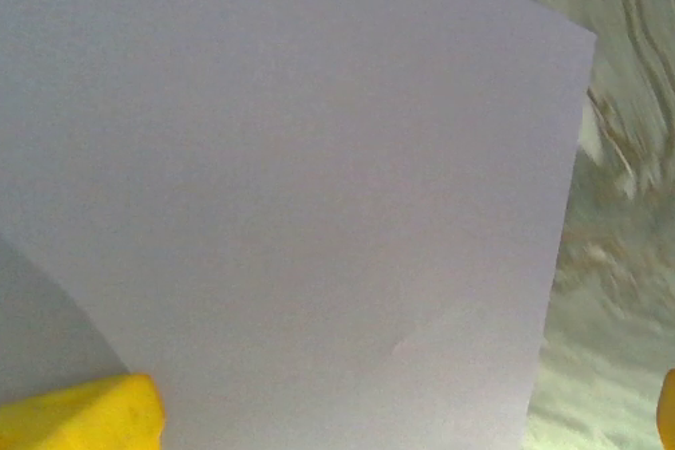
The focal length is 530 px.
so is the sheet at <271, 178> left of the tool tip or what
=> yes
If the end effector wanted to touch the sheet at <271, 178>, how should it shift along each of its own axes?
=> left by 0.026 m, then up by 0.032 m, then forward by 0.025 m
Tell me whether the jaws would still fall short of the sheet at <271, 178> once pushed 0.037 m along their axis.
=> no
